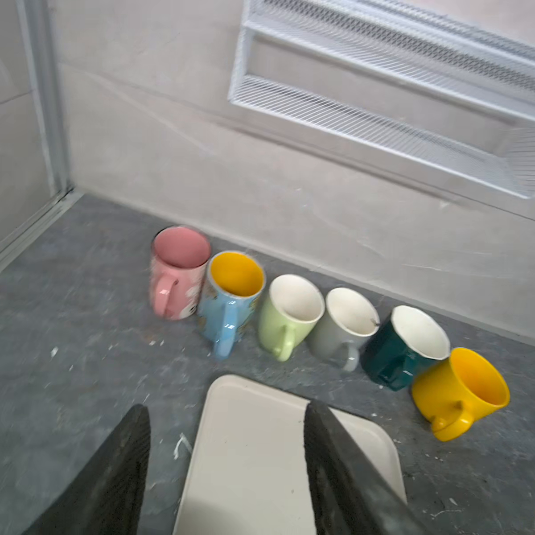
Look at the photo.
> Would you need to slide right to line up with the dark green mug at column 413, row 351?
Yes
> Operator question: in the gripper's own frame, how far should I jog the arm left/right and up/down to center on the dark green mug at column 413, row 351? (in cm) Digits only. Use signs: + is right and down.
(25.8, 20.9)
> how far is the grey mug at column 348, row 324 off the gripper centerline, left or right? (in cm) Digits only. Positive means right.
18.9
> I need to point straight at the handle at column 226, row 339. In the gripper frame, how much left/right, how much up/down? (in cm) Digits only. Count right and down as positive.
(0.1, 17.5)
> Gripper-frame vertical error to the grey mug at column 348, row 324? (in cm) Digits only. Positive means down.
20.8
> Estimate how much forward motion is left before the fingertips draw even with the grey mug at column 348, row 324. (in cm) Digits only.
30.1
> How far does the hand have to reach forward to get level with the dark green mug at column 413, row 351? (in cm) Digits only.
24.6
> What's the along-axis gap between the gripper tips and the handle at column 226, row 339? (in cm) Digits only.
23.6
